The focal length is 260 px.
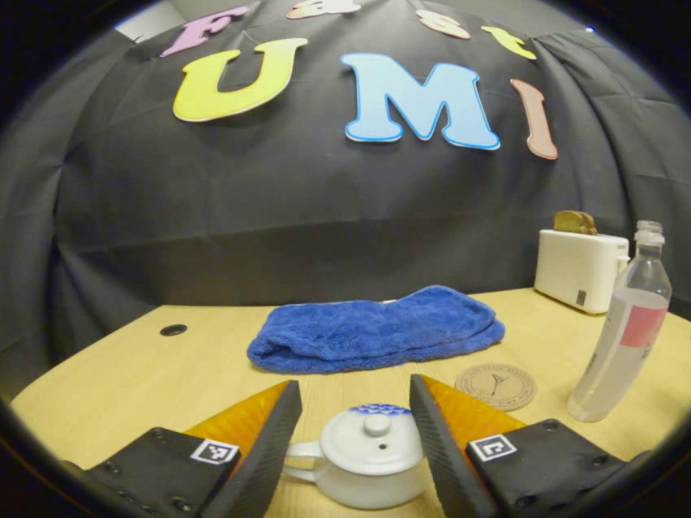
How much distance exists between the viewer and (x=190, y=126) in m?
0.474

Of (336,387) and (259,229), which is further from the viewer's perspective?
(259,229)

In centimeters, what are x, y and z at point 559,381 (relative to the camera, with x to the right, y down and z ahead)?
(25.1, 15.8, 19.3)

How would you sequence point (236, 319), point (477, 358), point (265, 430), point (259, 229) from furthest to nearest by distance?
point (259, 229)
point (236, 319)
point (477, 358)
point (265, 430)

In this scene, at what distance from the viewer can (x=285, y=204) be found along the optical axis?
526 millimetres

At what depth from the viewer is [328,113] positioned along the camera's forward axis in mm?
502

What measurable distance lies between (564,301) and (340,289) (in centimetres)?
50.2

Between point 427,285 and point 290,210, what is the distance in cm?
35.7

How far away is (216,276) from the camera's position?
0.547 m

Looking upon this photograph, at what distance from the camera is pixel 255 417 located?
0.294 ft

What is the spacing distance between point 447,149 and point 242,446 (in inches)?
25.14

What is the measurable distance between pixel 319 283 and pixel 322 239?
0.353 ft

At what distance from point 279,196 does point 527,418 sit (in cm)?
58.0

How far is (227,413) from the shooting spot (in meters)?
0.089

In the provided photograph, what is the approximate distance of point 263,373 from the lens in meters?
0.298

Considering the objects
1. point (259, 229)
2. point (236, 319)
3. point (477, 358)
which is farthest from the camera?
point (259, 229)

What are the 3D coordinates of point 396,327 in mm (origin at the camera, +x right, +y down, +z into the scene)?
(74, 113, 364)

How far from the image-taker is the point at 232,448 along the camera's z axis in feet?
0.195

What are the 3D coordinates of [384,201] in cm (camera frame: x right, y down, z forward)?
(8.0, -13.9, 53.1)

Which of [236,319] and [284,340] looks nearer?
[284,340]

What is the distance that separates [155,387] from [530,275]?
0.816 metres

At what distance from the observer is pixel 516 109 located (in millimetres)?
489
